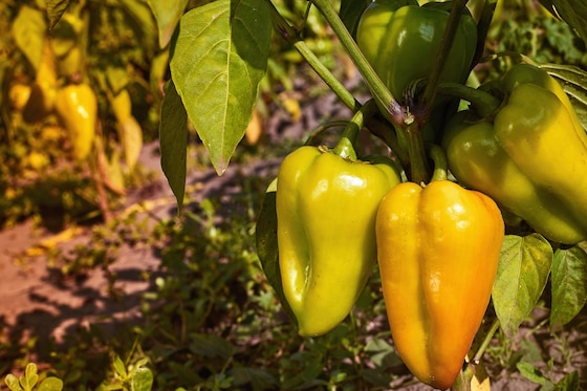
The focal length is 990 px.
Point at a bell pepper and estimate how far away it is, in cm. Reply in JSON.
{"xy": [326, 232], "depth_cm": 56.7}
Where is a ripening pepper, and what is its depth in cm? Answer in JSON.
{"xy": [437, 273], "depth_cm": 54.8}
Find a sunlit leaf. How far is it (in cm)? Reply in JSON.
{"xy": [221, 69], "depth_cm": 54.6}
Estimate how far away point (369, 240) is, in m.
0.574
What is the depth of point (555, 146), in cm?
54.8
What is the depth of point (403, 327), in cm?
56.4
